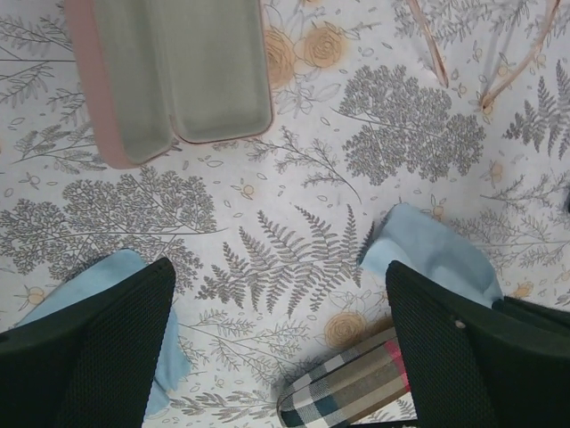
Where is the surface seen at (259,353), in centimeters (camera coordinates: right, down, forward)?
(-2.3, 12.4, 33.9)

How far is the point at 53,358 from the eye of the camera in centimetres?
7.1

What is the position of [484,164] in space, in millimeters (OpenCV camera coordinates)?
(168, -42, 320)

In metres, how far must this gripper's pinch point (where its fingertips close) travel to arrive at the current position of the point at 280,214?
0.154

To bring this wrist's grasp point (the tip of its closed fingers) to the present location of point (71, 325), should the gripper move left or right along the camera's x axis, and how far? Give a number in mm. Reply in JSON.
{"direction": "left", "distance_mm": 45}

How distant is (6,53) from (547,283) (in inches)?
19.05

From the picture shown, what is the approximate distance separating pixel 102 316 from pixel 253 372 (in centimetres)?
28.0

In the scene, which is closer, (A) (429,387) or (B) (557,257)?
(A) (429,387)

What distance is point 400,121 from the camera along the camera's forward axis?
11.65 inches

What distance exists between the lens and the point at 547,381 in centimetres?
5.9

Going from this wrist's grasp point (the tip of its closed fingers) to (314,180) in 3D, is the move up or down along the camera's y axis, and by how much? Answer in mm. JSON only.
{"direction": "up", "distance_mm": 46}

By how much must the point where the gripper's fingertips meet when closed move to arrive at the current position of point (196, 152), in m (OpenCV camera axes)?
(-0.062, -0.065, 0.127)

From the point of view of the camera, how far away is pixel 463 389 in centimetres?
8.5

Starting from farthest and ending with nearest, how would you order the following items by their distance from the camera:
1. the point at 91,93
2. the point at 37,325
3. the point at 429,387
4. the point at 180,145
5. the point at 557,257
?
the point at 557,257, the point at 180,145, the point at 91,93, the point at 429,387, the point at 37,325

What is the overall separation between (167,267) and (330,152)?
0.184 meters

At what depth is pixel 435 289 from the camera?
110 mm

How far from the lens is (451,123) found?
0.304m

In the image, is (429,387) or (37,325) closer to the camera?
(37,325)

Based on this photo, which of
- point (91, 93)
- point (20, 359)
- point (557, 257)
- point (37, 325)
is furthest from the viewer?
point (557, 257)

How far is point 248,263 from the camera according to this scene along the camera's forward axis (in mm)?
311

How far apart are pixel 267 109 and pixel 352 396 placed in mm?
245

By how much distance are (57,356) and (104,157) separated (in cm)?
14.1

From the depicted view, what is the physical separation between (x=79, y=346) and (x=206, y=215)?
0.703 ft

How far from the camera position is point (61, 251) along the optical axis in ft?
0.921

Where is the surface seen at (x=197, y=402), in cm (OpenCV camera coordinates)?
(-8.0, 17.1, 34.4)

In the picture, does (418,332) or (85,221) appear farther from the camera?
(85,221)

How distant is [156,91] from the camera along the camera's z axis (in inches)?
10.18
